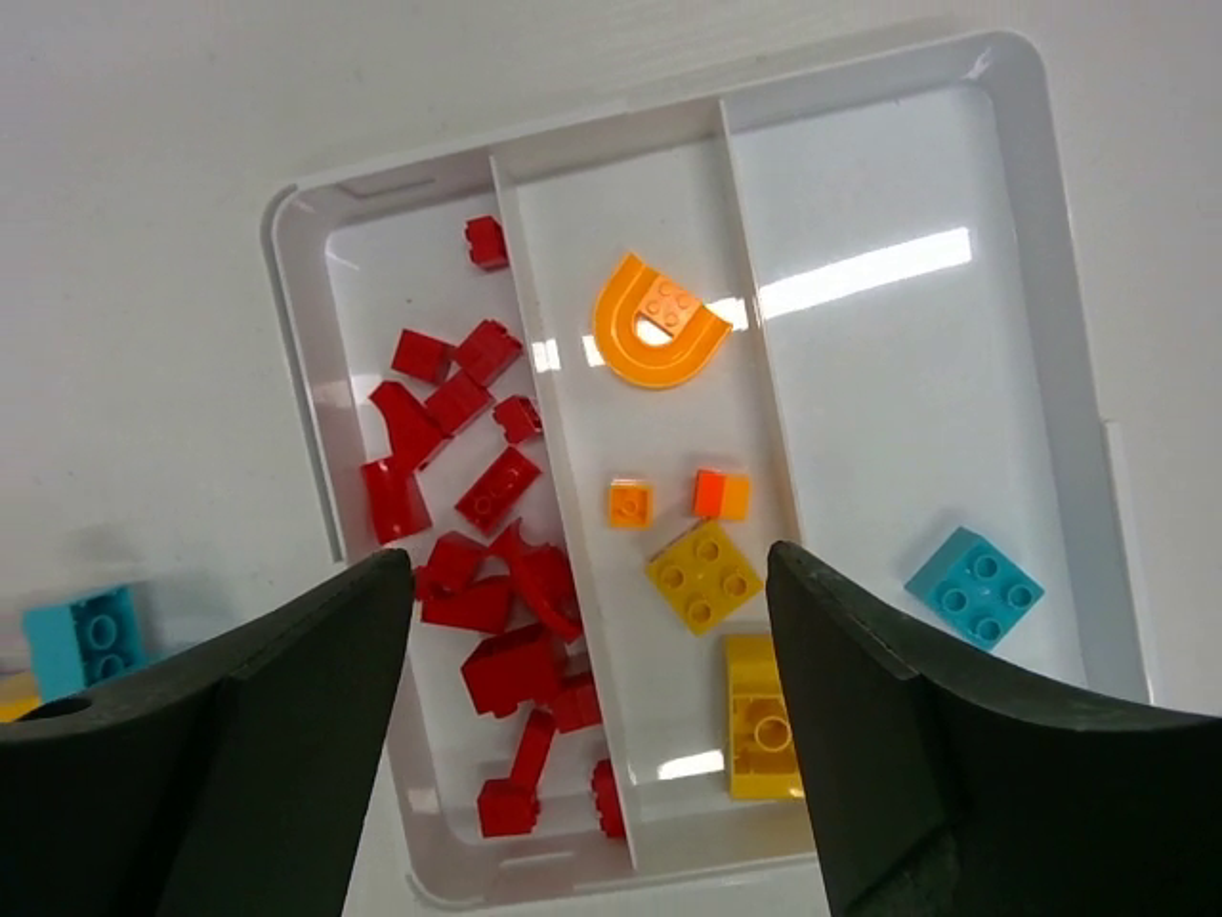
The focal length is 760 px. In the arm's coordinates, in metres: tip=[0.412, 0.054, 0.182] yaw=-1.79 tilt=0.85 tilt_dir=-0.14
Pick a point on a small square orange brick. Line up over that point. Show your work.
Small square orange brick: pixel (631, 497)
Where the gripper would land: (635, 506)
Error right in the picture ≈ -0.001 m
Error up in the picture ≈ 0.003 m
Picture right, in the arm's axes = (cos(yaw), sin(yaw)) = (cos(-1.79), sin(-1.79)) = (-0.217, -0.976)
Picture up, in the arm's axes = (-sin(yaw), cos(yaw)) = (0.976, -0.217)
Move = error right × picture right + error up × picture up = -0.001 × (-0.217, -0.976) + 0.003 × (0.976, -0.217) = (0.003, 0.000) m
Target = tip + move = (0.412, 0.054) + (0.003, 0.000) = (0.415, 0.054) m
Length of the move = √(0.003² + 0.000²) = 0.003 m
Lined up before moving (within 0.02 m)? 0.003 < 0.02, so yes
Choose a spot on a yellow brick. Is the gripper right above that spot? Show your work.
Yellow brick: pixel (701, 574)
Where the gripper would land: (635, 506)
Error right in the picture ≈ 0.025 m
Error up in the picture ≈ -0.024 m
Picture right, in the arm's axes = (cos(yaw), sin(yaw)) = (cos(-1.79), sin(-1.79)) = (-0.217, -0.976)
Picture up, in the arm's axes = (-sin(yaw), cos(yaw)) = (0.976, -0.217)
Move = error right × picture right + error up × picture up = 0.025 × (-0.217, -0.976) + (-0.024) × (0.976, -0.217) = (-0.029, -0.019) m
Target = tip + move = (0.412, 0.054) + (-0.029, -0.019) = (0.383, 0.035) m
Length of the move = √((-0.029)² + (-0.019)²) = 0.035 m
Lined up (within 0.02 m)? 0.035 ≥ 0.02, so no
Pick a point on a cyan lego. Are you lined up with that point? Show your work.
Cyan lego: pixel (978, 591)
Where the gripper would land: (635, 506)
Error right in the picture ≈ 0.122 m
Error up in the picture ≈ -0.030 m
Picture right, in the arm's axes = (cos(yaw), sin(yaw)) = (cos(-1.79), sin(-1.79)) = (-0.217, -0.976)
Picture up, in the arm's axes = (-sin(yaw), cos(yaw)) = (0.976, -0.217)
Move = error right × picture right + error up × picture up = 0.122 × (-0.217, -0.976) + (-0.030) × (0.976, -0.217) = (-0.056, -0.113) m
Target = tip + move = (0.412, 0.054) + (-0.056, -0.113) = (0.356, -0.059) m
Length of the move = √((-0.056)² + (-0.113)²) = 0.126 m
Lined up (within 0.02 m)? 0.126 ≥ 0.02, so no
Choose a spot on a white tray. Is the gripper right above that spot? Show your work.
White tray: pixel (863, 211)
Where the gripper would land: (635, 506)
Error right in the picture ≈ 0.086 m
Error up in the picture ≈ 0.108 m
Picture right, in the arm's axes = (cos(yaw), sin(yaw)) = (cos(-1.79), sin(-1.79)) = (-0.217, -0.976)
Picture up, in the arm's axes = (-sin(yaw), cos(yaw)) = (0.976, -0.217)
Move = error right × picture right + error up × picture up = 0.086 × (-0.217, -0.976) + 0.108 × (0.976, -0.217) = (0.087, -0.107) m
Target = tip + move = (0.412, 0.054) + (0.087, -0.107) = (0.499, -0.053) m
Length of the move = √(0.087² + (-0.107)²) = 0.138 m
Lined up (within 0.02 m)? 0.138 ≥ 0.02, so no
